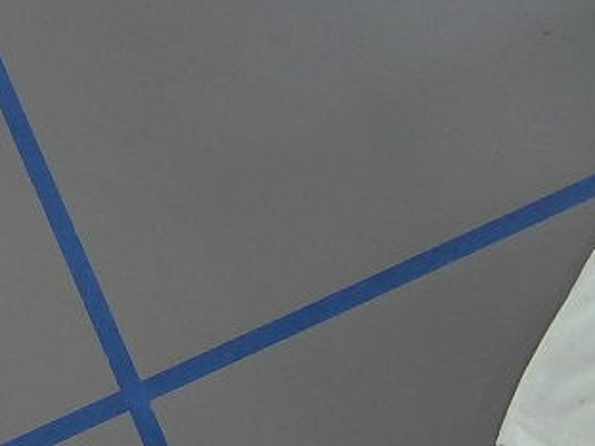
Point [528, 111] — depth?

Depth: 17.6 in.

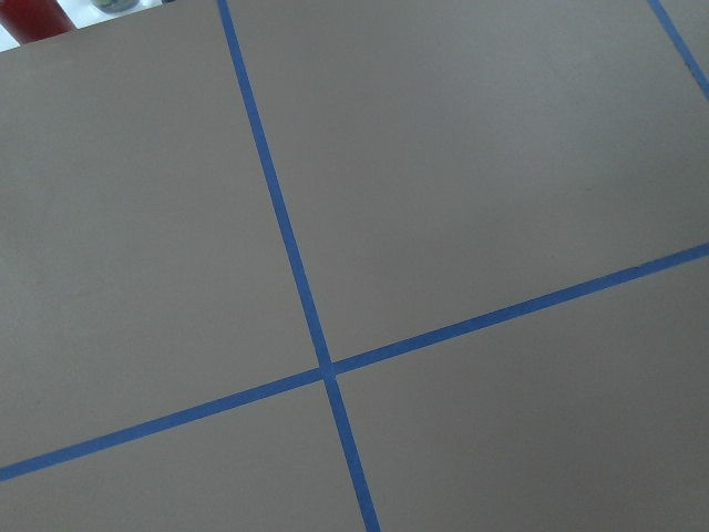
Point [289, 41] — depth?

Depth: 19.6 in.

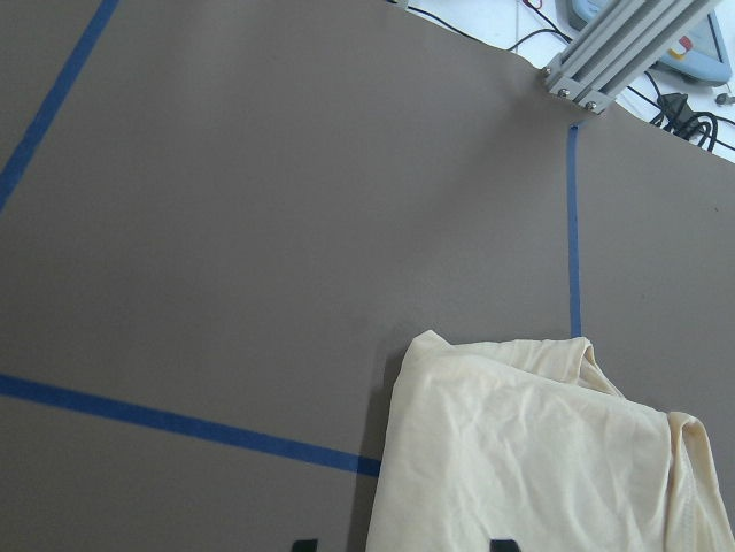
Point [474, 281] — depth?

Depth: 15.7 in.

